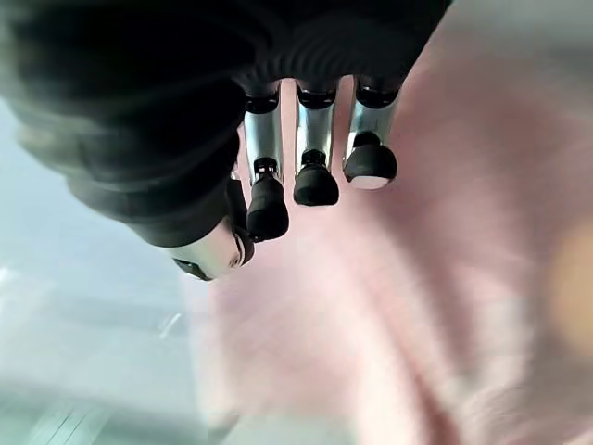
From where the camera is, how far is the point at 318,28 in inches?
2.77

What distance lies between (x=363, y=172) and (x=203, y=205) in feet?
0.292

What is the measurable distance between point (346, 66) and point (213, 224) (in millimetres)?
61

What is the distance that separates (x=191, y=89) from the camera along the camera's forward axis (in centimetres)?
4.8

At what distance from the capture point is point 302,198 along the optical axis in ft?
0.443

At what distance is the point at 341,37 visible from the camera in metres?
0.075

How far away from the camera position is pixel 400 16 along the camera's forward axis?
0.068m

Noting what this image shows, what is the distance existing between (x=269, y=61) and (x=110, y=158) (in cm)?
5.0

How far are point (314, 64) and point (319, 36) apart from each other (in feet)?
0.037

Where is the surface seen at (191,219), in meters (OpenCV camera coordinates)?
(-0.020, -0.004, 0.064)

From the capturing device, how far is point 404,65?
0.093 meters

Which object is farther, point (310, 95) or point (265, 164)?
point (265, 164)

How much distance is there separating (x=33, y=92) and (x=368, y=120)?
0.117 meters

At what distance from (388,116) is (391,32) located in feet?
0.170

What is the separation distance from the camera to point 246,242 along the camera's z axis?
12.4 centimetres

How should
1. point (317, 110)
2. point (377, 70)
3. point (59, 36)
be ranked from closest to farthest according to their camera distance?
point (59, 36), point (377, 70), point (317, 110)

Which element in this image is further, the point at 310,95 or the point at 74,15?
the point at 310,95

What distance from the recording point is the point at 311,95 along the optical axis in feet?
0.385

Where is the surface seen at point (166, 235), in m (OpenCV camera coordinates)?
(-0.027, 0.000, 0.069)

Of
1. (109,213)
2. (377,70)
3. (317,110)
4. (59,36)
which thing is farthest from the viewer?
(317,110)

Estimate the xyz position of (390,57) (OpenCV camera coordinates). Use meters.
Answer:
(0.032, -0.053, 0.087)

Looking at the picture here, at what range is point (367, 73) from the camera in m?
0.093

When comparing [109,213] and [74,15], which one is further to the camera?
[109,213]
